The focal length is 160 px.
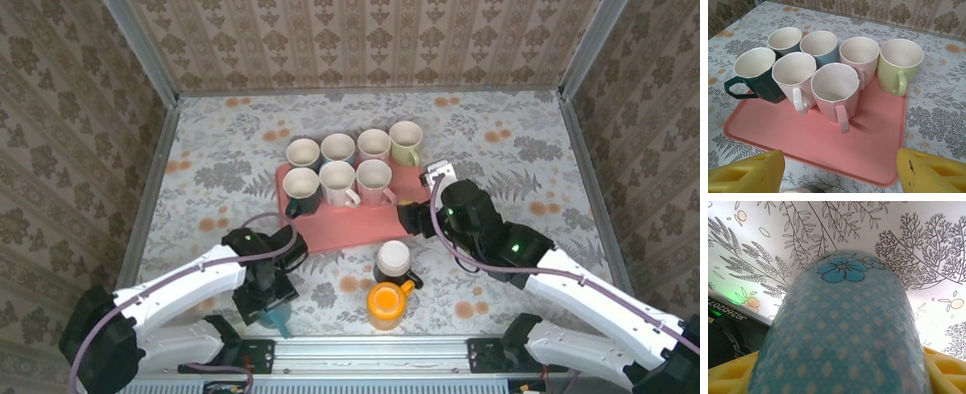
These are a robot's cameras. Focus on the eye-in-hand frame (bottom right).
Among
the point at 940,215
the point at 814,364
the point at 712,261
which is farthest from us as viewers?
the point at 712,261

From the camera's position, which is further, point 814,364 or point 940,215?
point 940,215

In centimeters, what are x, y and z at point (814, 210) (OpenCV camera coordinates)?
(-1.4, -5.4, 9.7)

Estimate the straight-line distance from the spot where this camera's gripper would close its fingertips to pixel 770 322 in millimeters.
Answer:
82

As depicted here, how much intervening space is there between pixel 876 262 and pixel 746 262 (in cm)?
9.6

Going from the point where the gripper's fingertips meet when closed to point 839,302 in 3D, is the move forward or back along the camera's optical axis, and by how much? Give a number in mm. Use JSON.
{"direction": "back", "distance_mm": 28}

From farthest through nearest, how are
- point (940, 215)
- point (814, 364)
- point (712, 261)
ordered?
point (712, 261) → point (940, 215) → point (814, 364)

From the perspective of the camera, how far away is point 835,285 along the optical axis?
0.074 m

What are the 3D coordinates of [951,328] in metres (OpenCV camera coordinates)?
(0.093, 0.026, 0.129)

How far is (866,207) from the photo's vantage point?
0.306 feet

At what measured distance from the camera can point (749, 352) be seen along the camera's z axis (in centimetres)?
15.7

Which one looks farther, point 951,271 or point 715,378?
point 951,271

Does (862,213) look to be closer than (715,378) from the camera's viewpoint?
No

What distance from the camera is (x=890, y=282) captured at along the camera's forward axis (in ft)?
0.290

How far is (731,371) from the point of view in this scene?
0.215 feet

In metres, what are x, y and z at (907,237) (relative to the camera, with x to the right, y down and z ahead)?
(0.044, -0.039, 0.099)

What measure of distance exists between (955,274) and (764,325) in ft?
0.521

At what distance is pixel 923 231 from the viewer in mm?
96

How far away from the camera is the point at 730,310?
139 millimetres

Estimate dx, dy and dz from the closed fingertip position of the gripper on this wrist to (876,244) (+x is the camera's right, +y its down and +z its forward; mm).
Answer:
(24, -69, 9)

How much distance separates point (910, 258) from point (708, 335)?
160 millimetres

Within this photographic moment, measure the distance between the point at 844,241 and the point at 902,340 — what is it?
0.072 meters

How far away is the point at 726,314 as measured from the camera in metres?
0.135

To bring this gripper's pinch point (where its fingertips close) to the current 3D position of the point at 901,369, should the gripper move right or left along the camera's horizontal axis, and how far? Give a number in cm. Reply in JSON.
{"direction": "right", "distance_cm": 1.9}

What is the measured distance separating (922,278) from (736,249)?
0.136 metres

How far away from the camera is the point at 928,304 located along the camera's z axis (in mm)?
120
